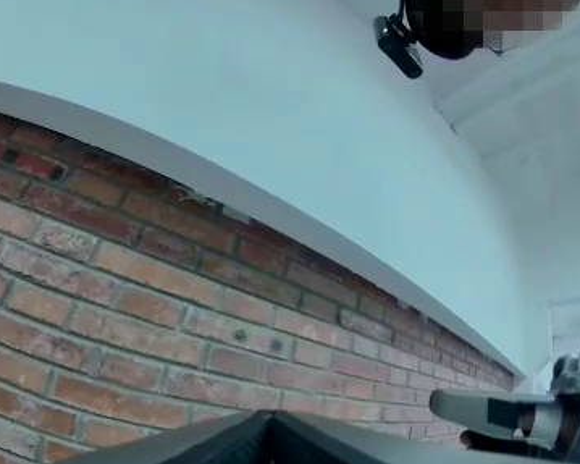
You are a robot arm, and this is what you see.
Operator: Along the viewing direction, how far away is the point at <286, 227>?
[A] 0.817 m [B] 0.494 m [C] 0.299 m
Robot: [B] 0.494 m
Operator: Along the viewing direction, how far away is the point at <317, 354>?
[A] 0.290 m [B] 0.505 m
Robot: [B] 0.505 m
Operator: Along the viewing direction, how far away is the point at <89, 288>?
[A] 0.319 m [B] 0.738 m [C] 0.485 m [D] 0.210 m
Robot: [A] 0.319 m
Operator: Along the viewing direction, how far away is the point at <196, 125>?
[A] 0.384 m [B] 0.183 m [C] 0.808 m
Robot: [A] 0.384 m
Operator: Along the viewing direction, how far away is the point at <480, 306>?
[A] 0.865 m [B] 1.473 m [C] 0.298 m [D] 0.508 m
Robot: [A] 0.865 m
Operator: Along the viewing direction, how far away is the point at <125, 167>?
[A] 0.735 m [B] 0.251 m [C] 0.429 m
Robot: [C] 0.429 m
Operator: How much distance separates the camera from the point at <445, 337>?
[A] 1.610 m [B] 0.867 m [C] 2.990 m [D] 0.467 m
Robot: [B] 0.867 m
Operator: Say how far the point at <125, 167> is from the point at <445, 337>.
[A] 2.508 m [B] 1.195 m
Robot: [B] 1.195 m
